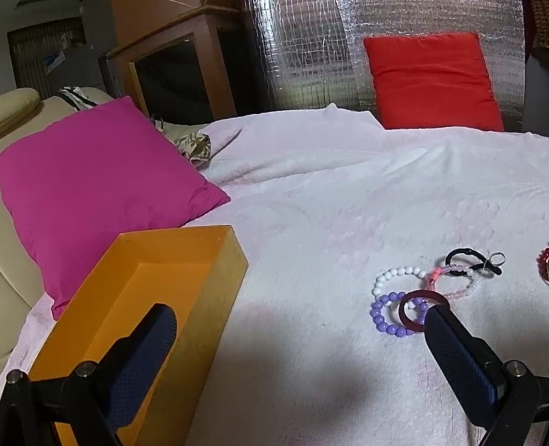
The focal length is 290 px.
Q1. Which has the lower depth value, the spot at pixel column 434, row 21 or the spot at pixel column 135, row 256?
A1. It looks like the spot at pixel column 135, row 256 is nearer.

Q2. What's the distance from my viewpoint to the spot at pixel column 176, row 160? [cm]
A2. Approximately 55.0 cm.

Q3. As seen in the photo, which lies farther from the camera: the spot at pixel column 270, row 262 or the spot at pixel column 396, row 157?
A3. The spot at pixel column 396, row 157 is more distant.

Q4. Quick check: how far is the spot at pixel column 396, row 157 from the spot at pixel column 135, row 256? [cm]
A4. Just about 51.5 cm.

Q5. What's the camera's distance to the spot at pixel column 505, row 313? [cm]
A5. 21.1 cm from the camera.

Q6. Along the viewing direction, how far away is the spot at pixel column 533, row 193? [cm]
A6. I'd estimate 33.7 cm.

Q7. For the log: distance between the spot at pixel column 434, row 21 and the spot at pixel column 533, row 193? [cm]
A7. I'd say 74.5 cm.

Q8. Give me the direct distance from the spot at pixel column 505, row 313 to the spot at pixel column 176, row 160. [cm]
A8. Straight line: 58.2 cm.

